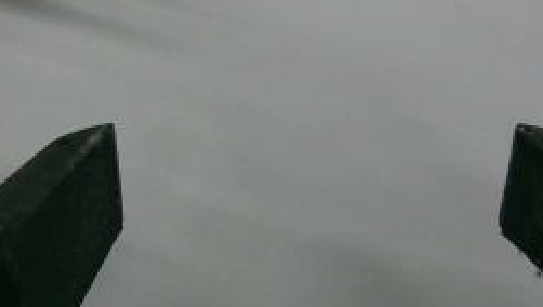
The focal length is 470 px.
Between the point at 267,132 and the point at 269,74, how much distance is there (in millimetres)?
23

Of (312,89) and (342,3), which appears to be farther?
(342,3)

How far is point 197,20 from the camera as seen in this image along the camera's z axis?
166mm

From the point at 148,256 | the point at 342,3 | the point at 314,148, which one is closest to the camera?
the point at 148,256

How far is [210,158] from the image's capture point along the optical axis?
0.458 ft

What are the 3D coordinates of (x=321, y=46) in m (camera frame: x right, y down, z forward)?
(0.018, -0.039, 0.167)

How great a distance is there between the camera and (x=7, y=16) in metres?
0.156

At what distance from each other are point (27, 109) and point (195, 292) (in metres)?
0.075

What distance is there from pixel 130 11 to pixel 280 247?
0.323 feet

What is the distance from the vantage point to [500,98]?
16.6cm

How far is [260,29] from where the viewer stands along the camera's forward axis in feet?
0.550

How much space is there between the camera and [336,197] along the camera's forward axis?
138 mm

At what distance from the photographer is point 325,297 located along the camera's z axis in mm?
124

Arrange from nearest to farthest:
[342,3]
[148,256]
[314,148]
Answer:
1. [148,256]
2. [314,148]
3. [342,3]

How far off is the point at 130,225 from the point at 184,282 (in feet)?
0.069

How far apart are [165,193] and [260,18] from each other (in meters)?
0.076

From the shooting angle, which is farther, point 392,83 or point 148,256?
point 392,83

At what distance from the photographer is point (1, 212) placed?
0.062 meters

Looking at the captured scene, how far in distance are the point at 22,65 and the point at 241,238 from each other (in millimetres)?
89

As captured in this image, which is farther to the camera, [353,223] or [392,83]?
[392,83]

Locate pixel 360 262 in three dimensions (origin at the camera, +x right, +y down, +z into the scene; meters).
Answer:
(0.024, 0.029, 0.130)

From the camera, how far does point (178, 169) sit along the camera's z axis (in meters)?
0.136

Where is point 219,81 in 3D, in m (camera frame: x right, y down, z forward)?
(-0.017, -0.024, 0.154)
